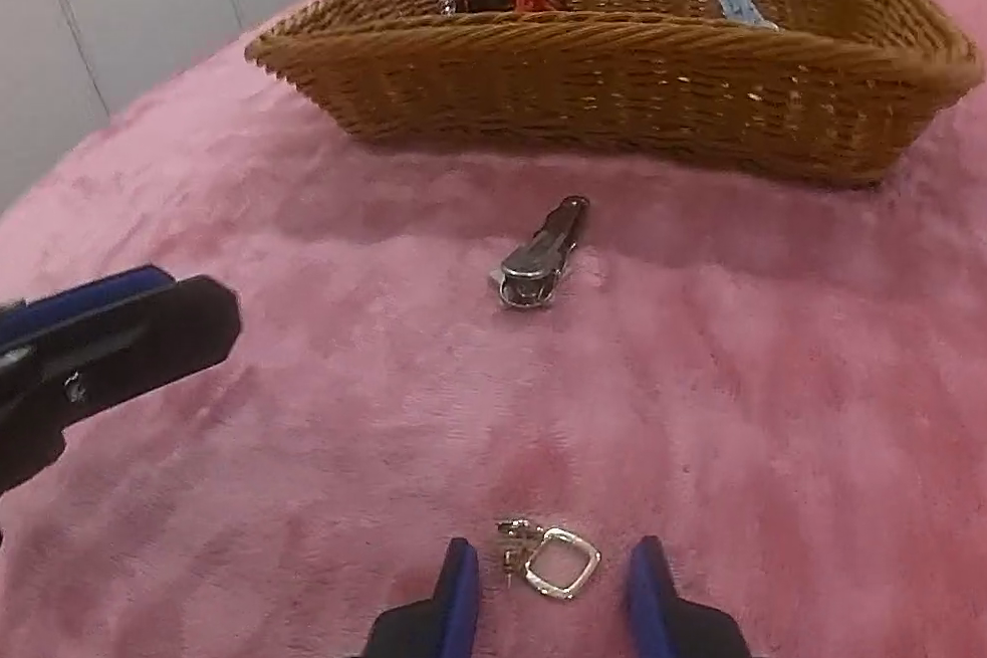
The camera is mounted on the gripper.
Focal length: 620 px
- Out of the small silver square earring and the silver hair clip, which one is the farther away?
- The silver hair clip
- I'd like to know the width of the small silver square earring.
- 0.014 metres
- Compute the norm of the vector from the silver hair clip near column 541, row 252 to the wicker basket near column 622, row 81.
- 0.070 metres
- How far away does the wicker basket sit from the point where this was shot?
- 0.186 metres
